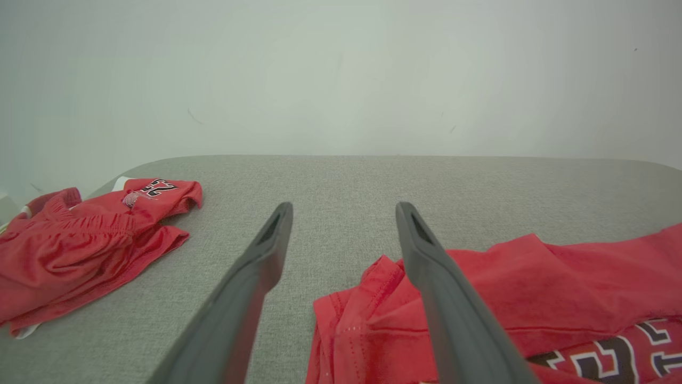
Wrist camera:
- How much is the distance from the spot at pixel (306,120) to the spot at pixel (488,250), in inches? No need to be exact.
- 17in.
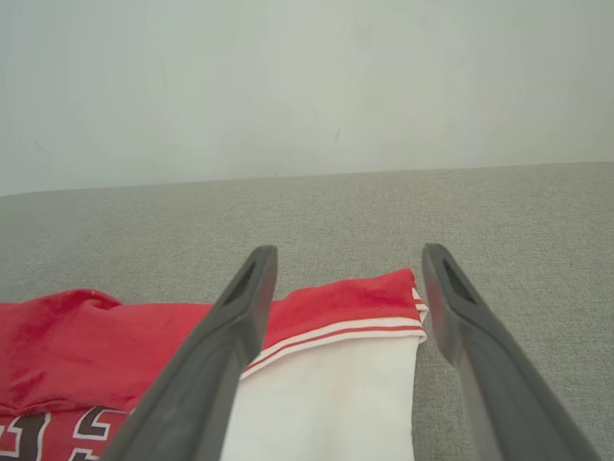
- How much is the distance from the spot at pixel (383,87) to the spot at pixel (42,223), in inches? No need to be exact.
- 18in.
